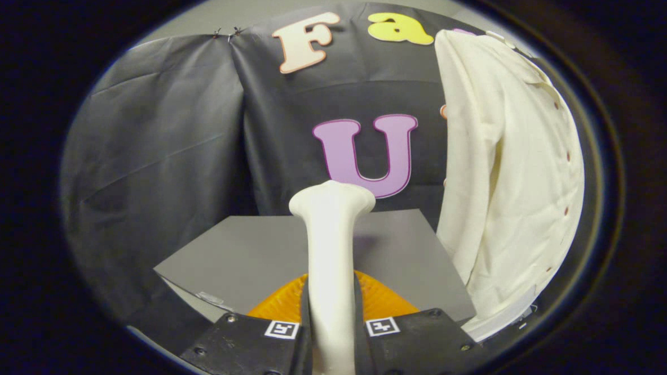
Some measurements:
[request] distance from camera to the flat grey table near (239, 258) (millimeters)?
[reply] Approx. 279 millimeters.
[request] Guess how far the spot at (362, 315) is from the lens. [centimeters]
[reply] Approx. 7.1 centimeters.
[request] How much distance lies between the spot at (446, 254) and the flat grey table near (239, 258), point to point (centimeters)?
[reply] Approx. 34.4 centimeters.
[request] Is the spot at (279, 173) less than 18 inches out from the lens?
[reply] No.
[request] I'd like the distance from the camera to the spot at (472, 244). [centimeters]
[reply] Approx. 16.9 centimeters.
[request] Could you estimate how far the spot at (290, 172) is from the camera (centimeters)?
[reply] Approx. 61.1 centimeters.
